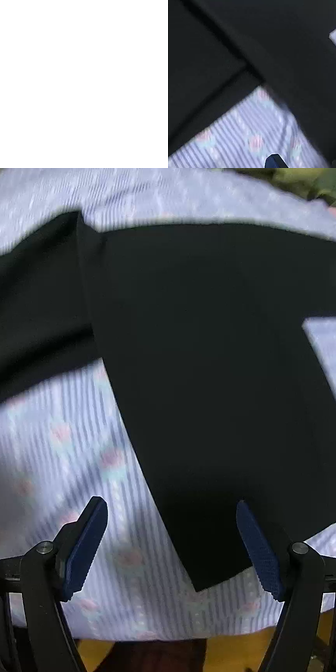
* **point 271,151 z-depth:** 0.230 metres.
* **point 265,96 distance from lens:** 0.262 metres.
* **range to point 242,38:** 0.287 metres.
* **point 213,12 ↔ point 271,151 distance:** 0.228 metres.
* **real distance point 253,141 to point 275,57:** 0.132 metres.
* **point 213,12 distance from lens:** 0.293 metres.
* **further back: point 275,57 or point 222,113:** Point 275,57.
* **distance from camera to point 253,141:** 0.229 metres.
